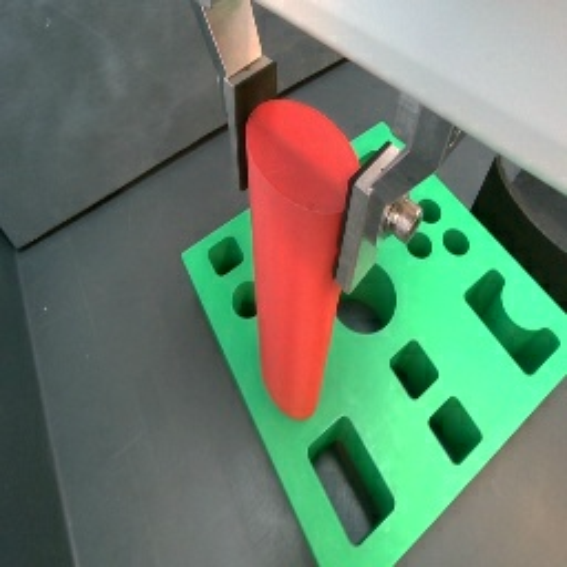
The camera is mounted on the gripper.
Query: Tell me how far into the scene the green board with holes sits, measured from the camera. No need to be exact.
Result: 10 inches
